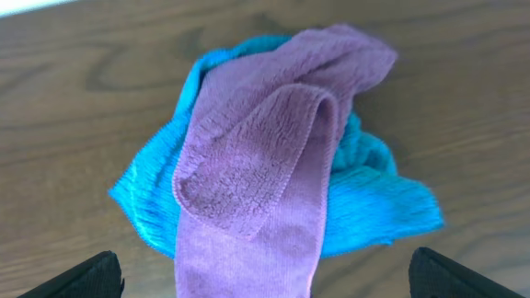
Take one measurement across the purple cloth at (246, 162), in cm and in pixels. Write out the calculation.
Physical size: about 10.2 cm
Edge pixels: (185, 142), (326, 190)
Apparent size = sqrt((326 - 185)^2 + (190 - 142)^2) = 149 px
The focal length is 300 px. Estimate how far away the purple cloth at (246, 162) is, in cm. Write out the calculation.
Depth = focal length * physical size / apparent size = 300 * 10.2 / 149 = 20.5 cm
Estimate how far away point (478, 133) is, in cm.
24.9
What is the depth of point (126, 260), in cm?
24.2
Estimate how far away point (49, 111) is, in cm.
26.8
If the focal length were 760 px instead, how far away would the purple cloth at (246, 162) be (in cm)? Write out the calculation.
Depth = focal length * physical size / apparent size = 760 * 10.2 / 149 = 52.0 cm
